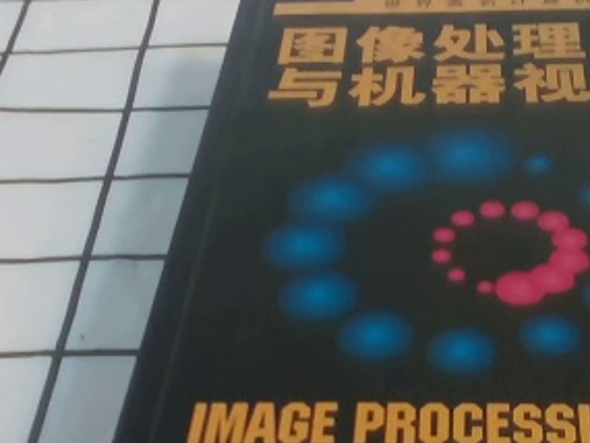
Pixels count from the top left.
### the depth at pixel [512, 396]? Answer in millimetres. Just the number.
260

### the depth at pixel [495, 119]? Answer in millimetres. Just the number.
351

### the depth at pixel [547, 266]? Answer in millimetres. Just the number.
295

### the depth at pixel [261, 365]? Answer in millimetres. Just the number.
279

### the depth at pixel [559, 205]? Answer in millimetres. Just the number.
314

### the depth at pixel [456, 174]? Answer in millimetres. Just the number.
332

